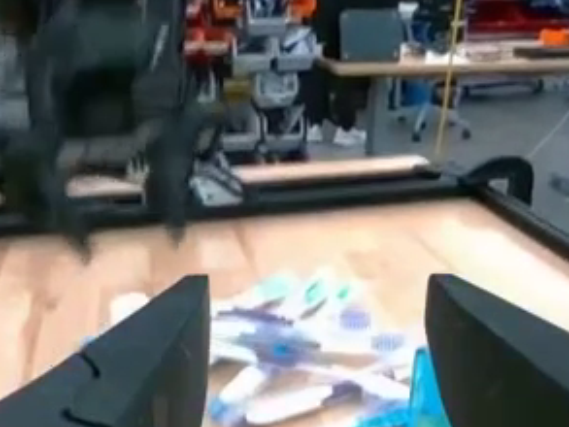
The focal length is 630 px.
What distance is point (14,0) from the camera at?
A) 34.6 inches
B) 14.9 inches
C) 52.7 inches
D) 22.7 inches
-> B)
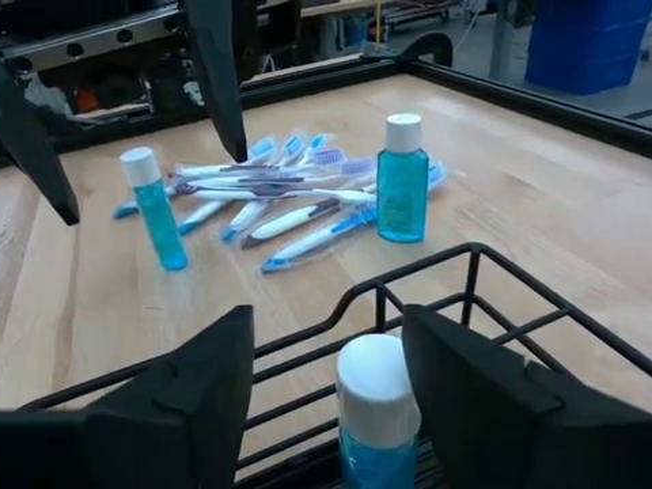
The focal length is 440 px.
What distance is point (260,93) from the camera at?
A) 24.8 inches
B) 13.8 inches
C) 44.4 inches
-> A)
